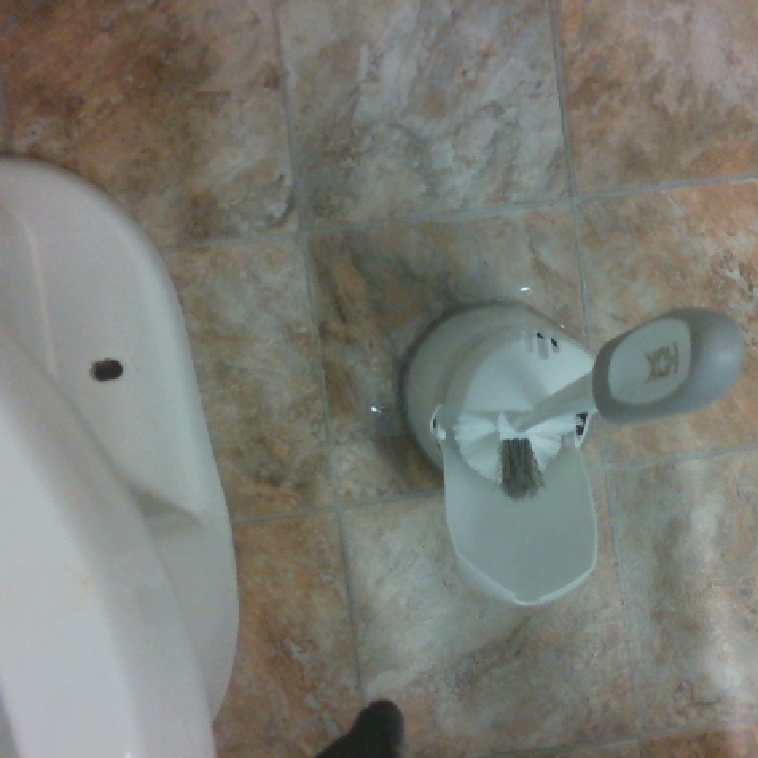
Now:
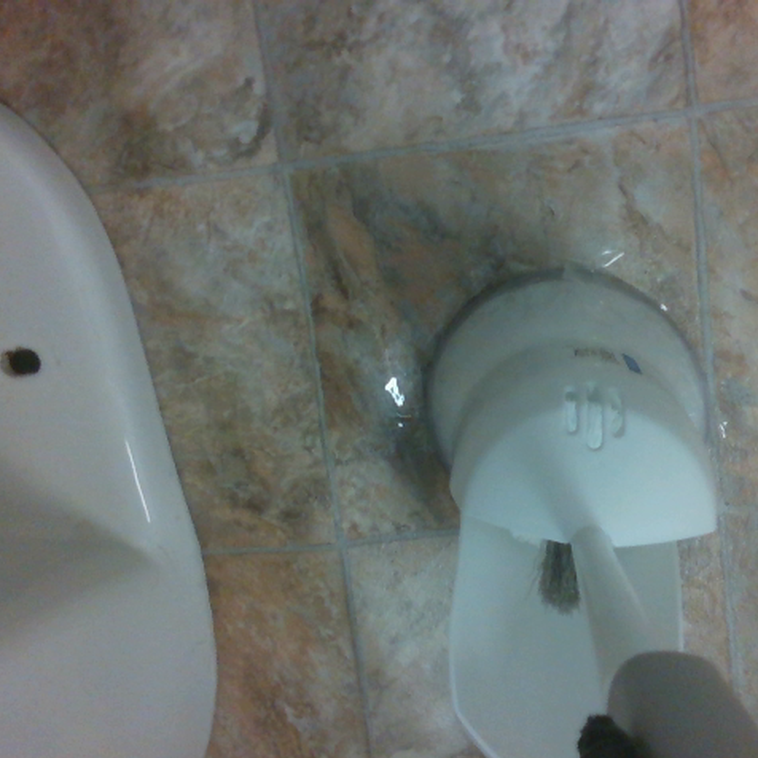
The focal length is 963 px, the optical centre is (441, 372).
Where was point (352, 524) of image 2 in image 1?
[347, 491]
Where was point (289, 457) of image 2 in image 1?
[300, 441]
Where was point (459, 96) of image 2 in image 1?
[424, 188]
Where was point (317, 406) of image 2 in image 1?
[322, 402]
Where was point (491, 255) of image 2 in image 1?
[446, 292]
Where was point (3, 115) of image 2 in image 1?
[102, 195]
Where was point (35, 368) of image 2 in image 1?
[118, 375]
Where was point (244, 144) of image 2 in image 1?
[276, 218]
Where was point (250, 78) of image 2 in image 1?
[283, 175]
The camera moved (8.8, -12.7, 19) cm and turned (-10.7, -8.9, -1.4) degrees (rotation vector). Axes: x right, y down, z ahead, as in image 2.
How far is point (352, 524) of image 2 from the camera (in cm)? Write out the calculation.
Match in image 1: (347, 491)
Lens distortion: small
With the camera's turn undone = (347, 491) rotated by (10.7, 8.9, 1.4) degrees = (497, 310)
Disparity in y = 310 − 524 = -214 px
Pixels from centre = 310 − 372 = -62 px
Depth = (focal length × move down − pixels from centre × move ahead) / disparity = (963 × (-12.7) − (-62) × 19) / (-214) = (-12230.1 − (-1178)) / (-214) = -11052.1 / (-214) = 51.6 cm
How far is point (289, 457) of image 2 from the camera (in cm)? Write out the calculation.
Match in image 1: (300, 441)
Lens distortion: small
With the camera's turn undone = (300, 441) rotated by (10.7, 8.9, 1.4) degrees = (451, 259)
Disparity in y = 259 − 457 = -198 px
Pixels from centre = 259 − 372 = -113 px
Depth = (focal length × move down − pixels from centre × move ahead) / disparity = (963 × (-12.7) − (-113) × 19) / (-198) = (-12230.1 − (-2147)) / (-198) = -10083.1 / (-198) = 50.9 cm
